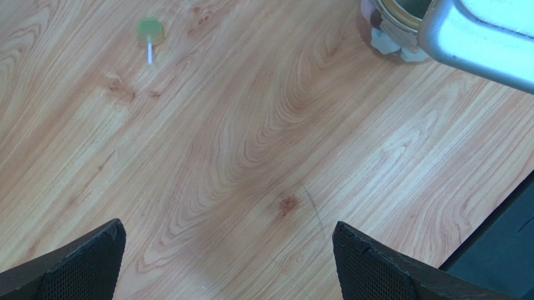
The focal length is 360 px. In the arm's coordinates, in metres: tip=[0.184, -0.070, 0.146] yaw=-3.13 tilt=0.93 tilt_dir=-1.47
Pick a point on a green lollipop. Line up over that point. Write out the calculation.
Green lollipop: pixel (151, 36)
Where the gripper would land: (252, 219)
Gap right in the image ~ -0.083 m
Gap up in the image ~ 0.151 m
Image right, in the arm's axes = (cos(yaw), sin(yaw)) = (cos(-3.13), sin(-3.13)) = (-1.000, -0.012)
Image up, in the arm's axes = (-sin(yaw), cos(yaw)) = (0.012, -1.000)
Move = gap right * image right + gap up * image up = -0.083 * (-1.000, -0.012) + 0.151 * (0.012, -1.000) = (0.085, -0.150) m
Target = tip + move = (0.184, -0.070) + (0.085, -0.150) = (0.269, -0.220) m
Length of the move = sqrt(0.085**2 + (-0.150)**2) = 0.172 m
Already lined up (within 0.02 m)? 0.172 >= 0.02, so no
